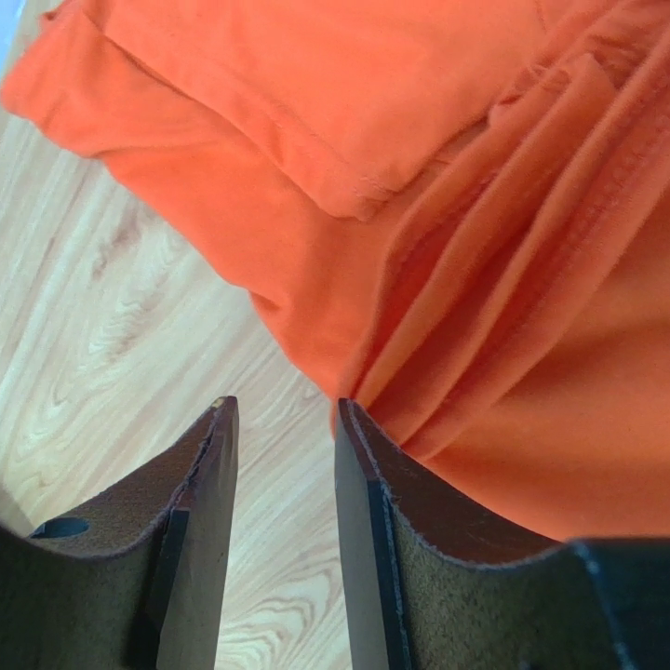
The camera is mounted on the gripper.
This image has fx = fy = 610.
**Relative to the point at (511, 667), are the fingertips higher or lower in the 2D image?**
higher

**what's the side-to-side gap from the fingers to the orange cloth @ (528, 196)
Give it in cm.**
right 6.7

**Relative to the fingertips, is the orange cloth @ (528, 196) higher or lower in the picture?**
higher

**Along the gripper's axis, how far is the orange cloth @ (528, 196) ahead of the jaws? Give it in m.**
0.060

